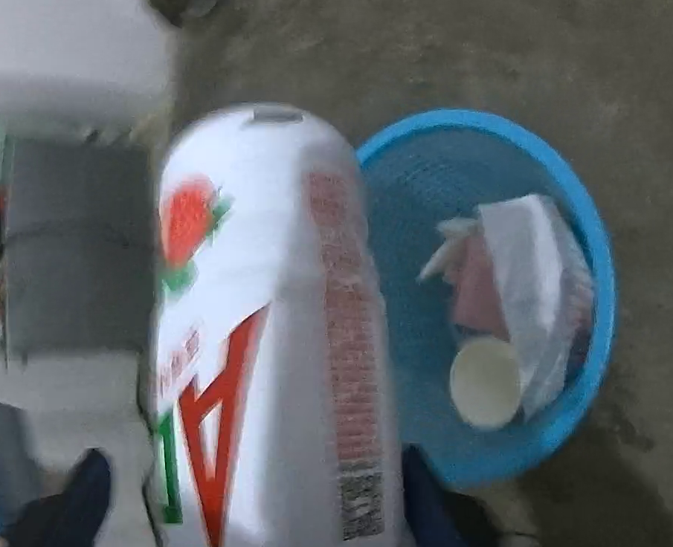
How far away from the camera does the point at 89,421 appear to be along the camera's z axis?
1.039 m

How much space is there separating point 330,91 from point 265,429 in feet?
2.045

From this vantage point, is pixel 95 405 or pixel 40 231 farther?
pixel 95 405

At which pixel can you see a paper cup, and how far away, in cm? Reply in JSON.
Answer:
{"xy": [485, 381], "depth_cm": 32.3}

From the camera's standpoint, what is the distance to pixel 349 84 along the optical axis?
1.982ft

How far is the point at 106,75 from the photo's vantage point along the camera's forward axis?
0.963 metres

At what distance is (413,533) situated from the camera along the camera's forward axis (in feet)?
0.322

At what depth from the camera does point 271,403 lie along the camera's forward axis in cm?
8.5

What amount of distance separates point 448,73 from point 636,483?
18.29 inches

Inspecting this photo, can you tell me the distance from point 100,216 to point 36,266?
7.85 inches

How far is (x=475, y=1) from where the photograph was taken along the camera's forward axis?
17.74 inches

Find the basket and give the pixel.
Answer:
(592, 268)

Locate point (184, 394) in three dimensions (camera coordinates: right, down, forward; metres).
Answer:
(-0.031, 0.025, 0.090)

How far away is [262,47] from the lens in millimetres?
753

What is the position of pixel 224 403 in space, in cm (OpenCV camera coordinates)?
(-2.2, 2.5, 8.6)

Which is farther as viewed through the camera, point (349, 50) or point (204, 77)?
point (204, 77)

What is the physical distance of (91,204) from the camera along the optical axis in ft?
3.283

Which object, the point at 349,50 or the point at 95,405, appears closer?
the point at 349,50

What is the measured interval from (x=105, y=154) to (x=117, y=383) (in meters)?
0.612
